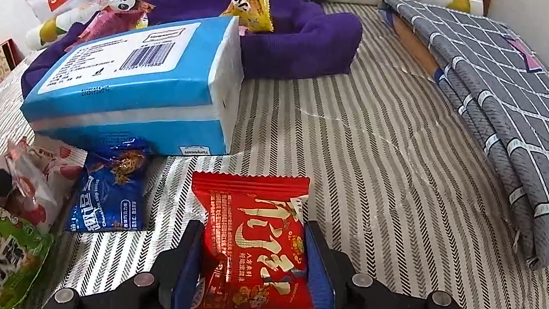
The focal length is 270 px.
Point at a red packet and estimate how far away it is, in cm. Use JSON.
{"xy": [253, 270], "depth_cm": 9.4}
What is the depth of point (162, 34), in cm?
16.2
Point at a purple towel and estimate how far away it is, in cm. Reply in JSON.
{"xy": [310, 42], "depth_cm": 19.1}
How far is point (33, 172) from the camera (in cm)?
12.8
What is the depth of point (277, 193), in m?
0.113
